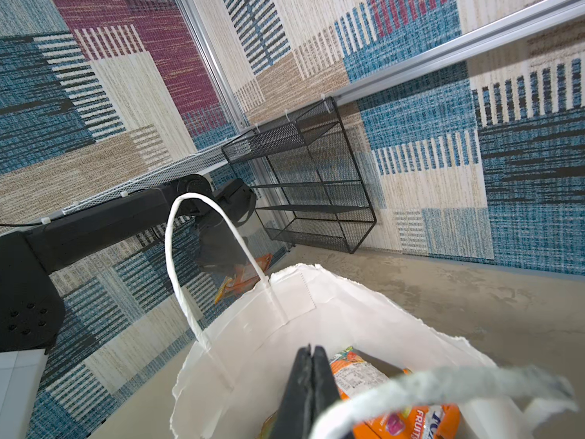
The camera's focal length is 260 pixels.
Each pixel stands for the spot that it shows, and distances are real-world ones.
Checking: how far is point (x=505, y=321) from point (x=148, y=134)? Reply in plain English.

85.7 centimetres or so.

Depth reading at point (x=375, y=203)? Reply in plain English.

Somewhere near 66.1 centimetres.

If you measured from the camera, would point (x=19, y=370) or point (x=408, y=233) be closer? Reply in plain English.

Point (x=19, y=370), I think.

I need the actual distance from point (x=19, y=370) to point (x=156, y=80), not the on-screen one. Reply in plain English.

About 64.7 centimetres apart.

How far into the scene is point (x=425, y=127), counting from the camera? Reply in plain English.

That's 49.2 centimetres.

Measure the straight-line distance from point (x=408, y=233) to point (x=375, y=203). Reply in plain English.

I get 10.4 centimetres.

